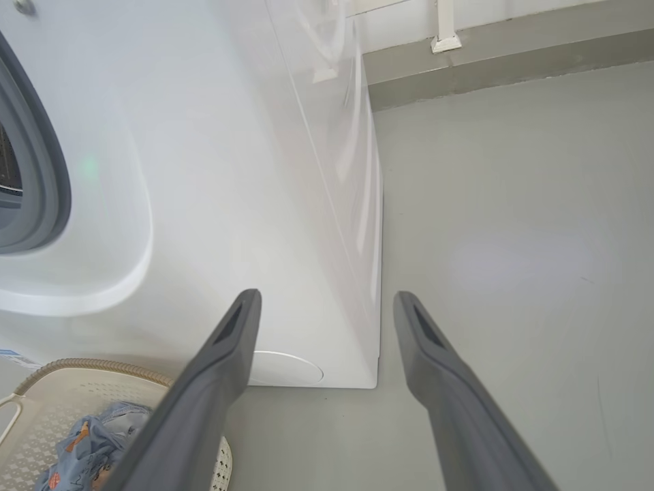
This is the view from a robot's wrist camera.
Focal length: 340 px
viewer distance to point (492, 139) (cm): 69
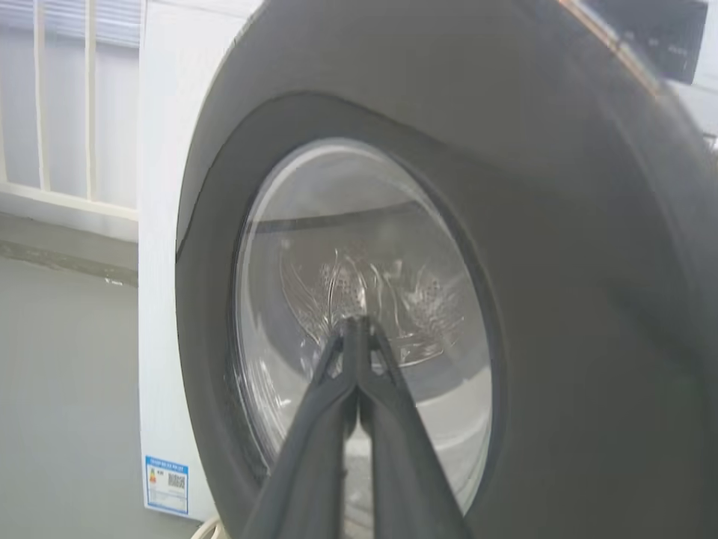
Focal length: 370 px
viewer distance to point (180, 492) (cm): 55
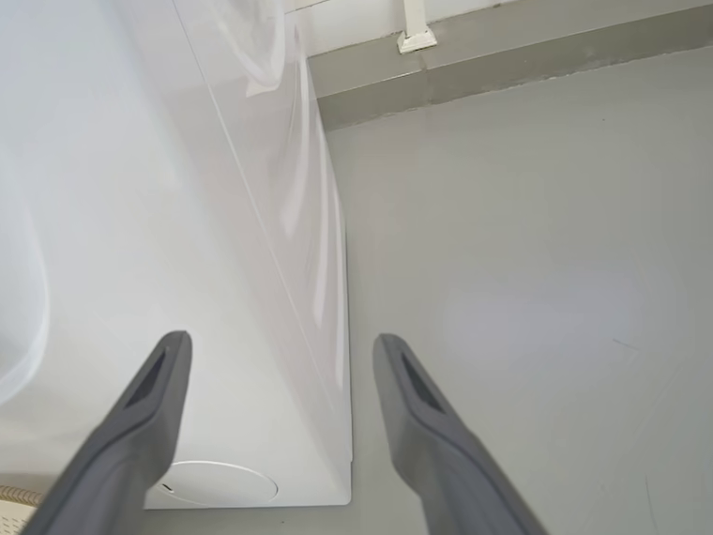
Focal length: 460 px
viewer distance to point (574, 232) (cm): 62
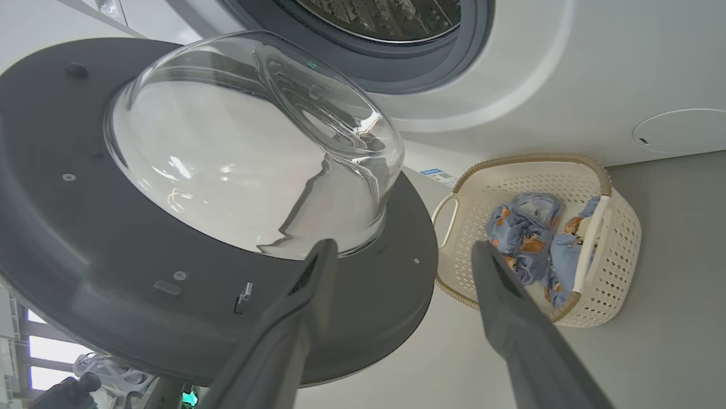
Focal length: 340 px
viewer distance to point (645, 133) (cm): 36
